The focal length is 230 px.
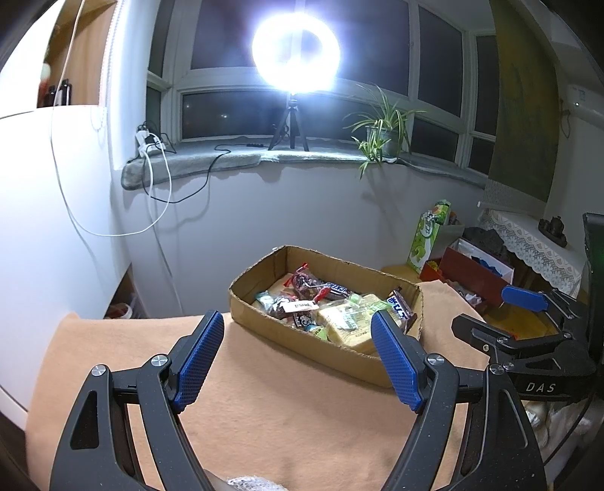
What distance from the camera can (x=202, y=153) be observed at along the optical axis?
59.8cm

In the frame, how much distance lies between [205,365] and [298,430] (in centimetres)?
18.8

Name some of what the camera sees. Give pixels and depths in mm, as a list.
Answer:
- open cardboard box (264,331): 297 mm
- bagged yellow cake loaf (348,326): 293 mm

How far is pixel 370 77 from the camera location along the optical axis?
1179mm

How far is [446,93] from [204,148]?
1.890 m

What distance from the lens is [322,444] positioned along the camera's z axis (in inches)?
7.27

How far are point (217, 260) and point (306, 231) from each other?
308 millimetres

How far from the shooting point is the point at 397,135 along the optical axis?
2.076ft

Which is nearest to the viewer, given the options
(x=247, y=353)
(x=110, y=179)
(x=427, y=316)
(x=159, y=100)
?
(x=247, y=353)

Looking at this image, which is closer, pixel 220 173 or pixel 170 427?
pixel 170 427

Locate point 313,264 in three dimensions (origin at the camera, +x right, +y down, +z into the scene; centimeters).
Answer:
(2.9, 2.4, 41.8)

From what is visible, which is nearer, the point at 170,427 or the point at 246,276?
the point at 170,427

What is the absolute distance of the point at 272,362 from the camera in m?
0.279

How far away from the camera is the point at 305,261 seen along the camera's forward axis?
42.3 centimetres

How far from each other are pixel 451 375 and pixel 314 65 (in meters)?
0.789

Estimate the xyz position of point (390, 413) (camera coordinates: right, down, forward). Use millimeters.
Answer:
(112, 196, 214)

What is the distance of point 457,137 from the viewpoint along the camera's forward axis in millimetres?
1537

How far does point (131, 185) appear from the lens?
52.2 centimetres
